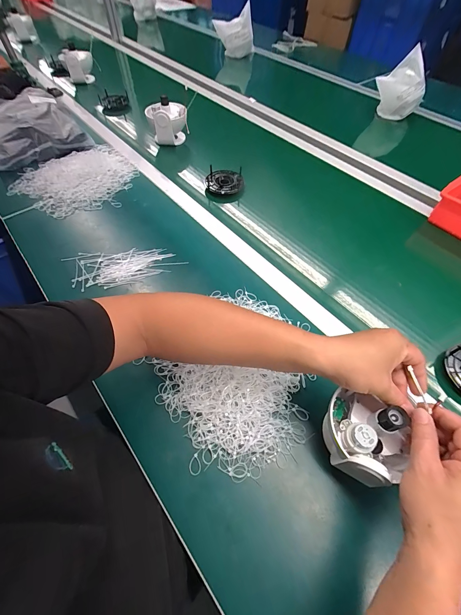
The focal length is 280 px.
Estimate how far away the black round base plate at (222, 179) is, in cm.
73.3
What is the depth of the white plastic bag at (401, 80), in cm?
91.1
